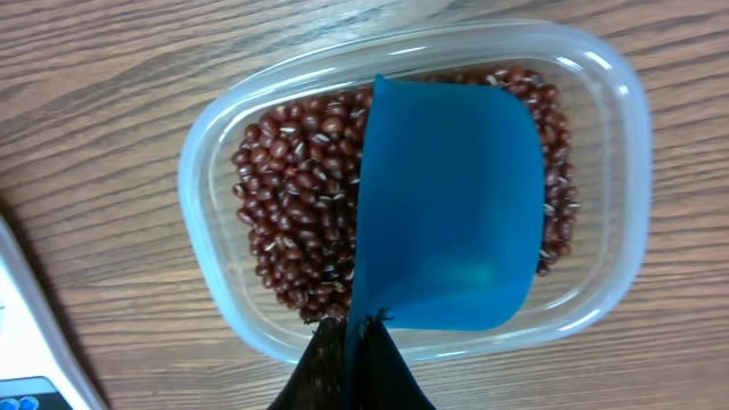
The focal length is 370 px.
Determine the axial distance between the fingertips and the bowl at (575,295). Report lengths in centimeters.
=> 10.3 centimeters
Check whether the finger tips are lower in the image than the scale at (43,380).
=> no
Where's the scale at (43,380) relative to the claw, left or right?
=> left
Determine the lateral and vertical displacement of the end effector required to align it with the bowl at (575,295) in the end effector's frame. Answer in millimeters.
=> 125 millimeters to the right, 68 millimeters down
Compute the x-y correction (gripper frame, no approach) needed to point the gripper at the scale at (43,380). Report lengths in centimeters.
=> 19.9 centimeters to the left, 12.5 centimeters down
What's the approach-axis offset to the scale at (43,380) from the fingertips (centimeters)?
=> 8.9 centimeters
